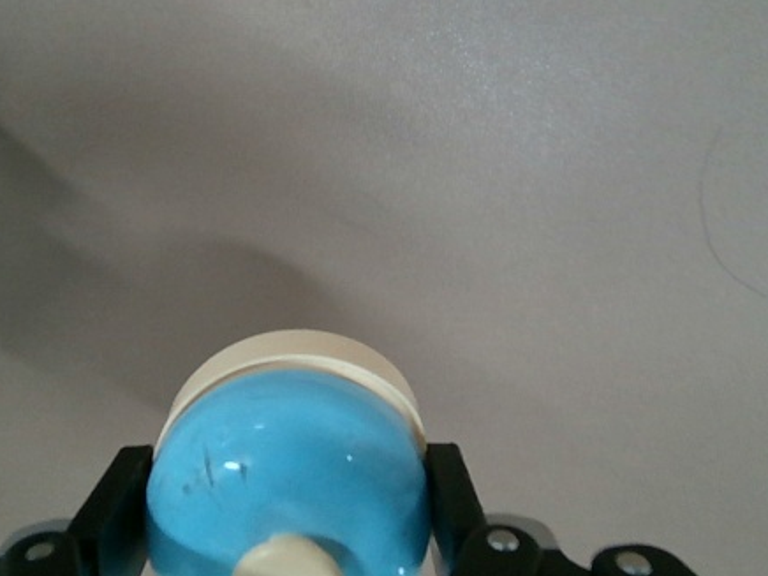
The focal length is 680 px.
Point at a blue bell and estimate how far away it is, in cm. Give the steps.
Pixel: (286, 495)
Opposite edges: (147, 487), (427, 487)
Apparent size = 427 − 147 = 280 px
True size ≈ 5.4 cm
Distance from the camera = focal length × true size / apparent size = 680 × 5.4 / 280 = 13.1 cm
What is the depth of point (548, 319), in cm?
23.3
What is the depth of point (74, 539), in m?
0.115
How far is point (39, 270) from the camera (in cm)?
22.4
